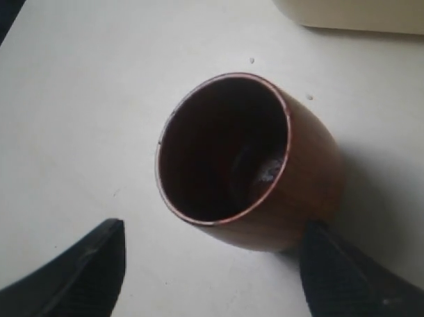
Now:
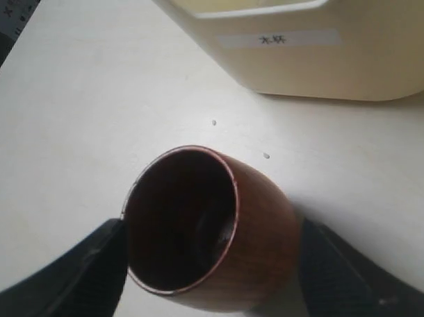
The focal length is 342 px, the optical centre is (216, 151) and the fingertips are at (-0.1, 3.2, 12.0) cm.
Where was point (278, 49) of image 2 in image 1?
out of view
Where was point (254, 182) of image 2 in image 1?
[306, 115]
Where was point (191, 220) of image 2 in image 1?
[227, 158]
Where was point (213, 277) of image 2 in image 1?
[258, 210]
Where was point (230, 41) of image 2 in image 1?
out of view
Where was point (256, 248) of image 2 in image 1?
[303, 185]
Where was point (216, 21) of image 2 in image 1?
out of view
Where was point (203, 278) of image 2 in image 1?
[247, 211]
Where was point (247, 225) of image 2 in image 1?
[298, 159]
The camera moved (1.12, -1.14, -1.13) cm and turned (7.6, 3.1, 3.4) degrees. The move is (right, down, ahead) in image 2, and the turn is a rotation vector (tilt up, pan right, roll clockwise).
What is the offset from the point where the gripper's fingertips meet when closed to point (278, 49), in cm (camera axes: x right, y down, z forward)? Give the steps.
In image 1: out of view, so can't triangulate
Depth ≈ 17.6 cm
Right of the camera = (x - centre x) * depth / focal length = (278 - 216) * 17.6 / 342 = 3.2 cm
Down from the camera = (y - centre y) * depth / focal length = (49 - 151) * 17.6 / 342 = -5.2 cm
Offset = (right, down, depth) - fingertips = (3.2, -5.2, 17.6) - (-0.1, 3.2, 12.0) = (3.3, -8.4, 5.6) cm
Between the fingers? no
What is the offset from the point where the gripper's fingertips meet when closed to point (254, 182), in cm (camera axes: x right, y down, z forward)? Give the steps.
In image 1: (306, 115)
Lens distortion: small
With the camera's turn undone = (306, 115) rotated by (-7.6, -3.1, -3.4) degrees = (285, 156)
Parallax in x = 285 - 254 = 31 px
Pixels from centre = 285 - 216 = 69 px
Depth = (focal length * move right - pixels from centre * move ahead) / parallax = (342 * 1.12 - 69 * (-1.13)) / 31 = (383.04 - (-77.97)) / 31 = 461.01 / 31 = 14.9 cm
Right of the camera = (x - centre x) * depth / focal length = (254 - 216) * 14.9 / 342 = 1.7 cm
Down from the camera = (y - centre y) * depth / focal length = (182 - 151) * 14.9 / 342 = 1.4 cm
Offset = (right, down, depth) - fingertips = (1.7, 1.4, 14.9) - (-0.1, 3.2, 12.0) = (1.8, -1.8, 2.9) cm
Between the fingers? no
